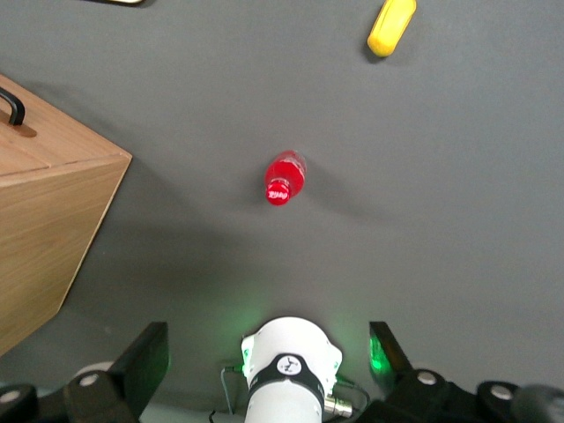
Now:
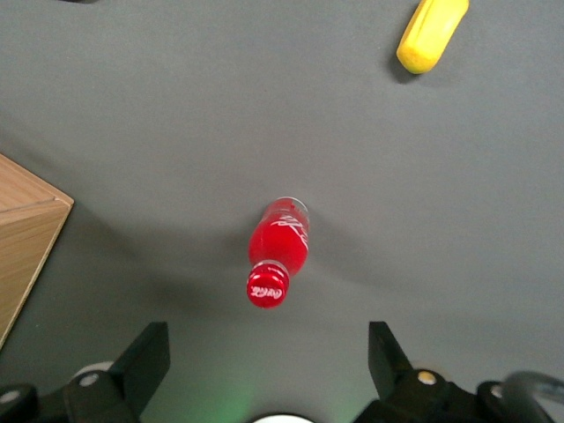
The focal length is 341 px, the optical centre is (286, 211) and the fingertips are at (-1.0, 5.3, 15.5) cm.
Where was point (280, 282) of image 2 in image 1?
[286, 190]
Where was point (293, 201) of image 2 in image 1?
[295, 152]
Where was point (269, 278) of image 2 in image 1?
[279, 187]
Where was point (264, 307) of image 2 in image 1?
[276, 205]
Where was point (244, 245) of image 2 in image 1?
[259, 186]
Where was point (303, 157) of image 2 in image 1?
[301, 119]
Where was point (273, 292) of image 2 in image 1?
[282, 194]
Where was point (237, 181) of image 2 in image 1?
[253, 138]
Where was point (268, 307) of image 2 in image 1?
[278, 205]
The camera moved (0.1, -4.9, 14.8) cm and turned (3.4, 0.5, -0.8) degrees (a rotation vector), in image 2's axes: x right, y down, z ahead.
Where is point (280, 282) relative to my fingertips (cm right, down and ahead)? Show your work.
Same point in image 1: (286, 190)
Lens distortion: small
Without the rotation = (286, 190) rotated by (-3.4, -0.5, 0.8) degrees = (283, 210)
Parallax in y = 210 - 282 = -72 px
Pixels from centre = 210 - 211 = -1 px
Depth = (focal length × move down - pixels from centre × move ahead) / parallax = (341 × (-4.9) - (-1) × 14.8) / (-72) = (-1670.9 - (-14.8)) / (-72) = -1656.1 / (-72) = 23.0 cm
Right of the camera = (x - centre x) × depth / focal length = (280 - 286) × 23.0 / 341 = -0.4 cm
Down from the camera = (y - centre y) × depth / focal length = (282 - 211) × 23.0 / 341 = 4.8 cm
From the fingertips = (right, down, depth) - fingertips = (-0.4, 4.8, 23.0) - (-1.0, 5.3, 15.5) = (0.6, -0.5, 7.5) cm
Would the fingertips close on that exact spot? no
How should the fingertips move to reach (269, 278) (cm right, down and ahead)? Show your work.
Same point in image 1: (279, 187)
Lens distortion: small
Without the rotation = (279, 187) rotated by (-3.4, -0.5, 0.8) degrees = (276, 207)
Parallax in y = 207 - 278 = -71 px
Pixels from centre = 207 - 211 = -4 px
Depth = (focal length × move down - pixels from centre × move ahead) / parallax = (341 × (-4.9) - (-4) × 14.8) / (-71) = (-1670.9 - (-59.2)) / (-71) = -1611.7 / (-71) = 22.7 cm
Right of the camera = (x - centre x) × depth / focal length = (269 - 286) × 22.7 / 341 = -1.1 cm
Down from the camera = (y - centre y) × depth / focal length = (278 - 211) × 22.7 / 341 = 4.5 cm
From the fingertips = (right, down, depth) - fingertips = (-1.1, 4.5, 22.7) - (-1.0, 5.3, 15.5) = (-0.1, -0.8, 7.2) cm
Would the fingertips close on that exact spot? no
